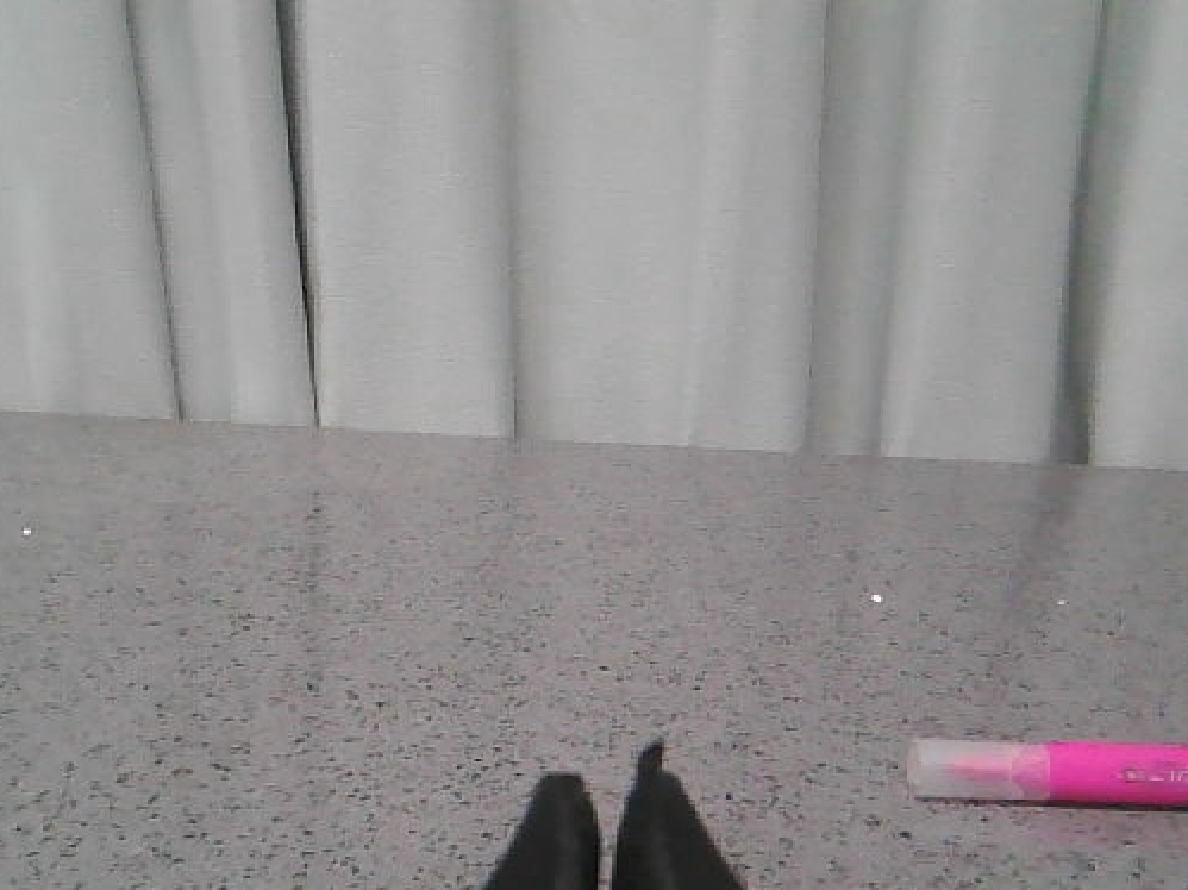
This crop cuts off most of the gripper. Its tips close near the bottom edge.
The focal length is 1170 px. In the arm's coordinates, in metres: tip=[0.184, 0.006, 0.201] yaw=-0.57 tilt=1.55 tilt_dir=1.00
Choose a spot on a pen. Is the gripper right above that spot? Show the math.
Pen: pixel (1148, 776)
Spot straight below the gripper: below the picture
Error right in the picture ≈ 0.144 m
Error up in the picture ≈ 0.168 m
Picture right, in the arm's axes = (cos(yaw), sin(yaw)) = (cos(-0.57), sin(-0.57)) = (0.842, -0.540)
Picture up, in the arm's axes = (-sin(yaw), cos(yaw)) = (0.540, 0.842)
Move = error right · picture right + error up · picture up = 0.144 · (0.842, -0.540) + 0.168 · (0.540, 0.842) = (0.212, 0.064) m
New position = tip + move = (0.184, 0.006) + (0.212, 0.064) = (0.396, 0.070) m
Distance to move = √(0.212² + 0.064²) = 0.221 m
Lined up (within 0.02 m)? 0.221 ≥ 0.02, so no
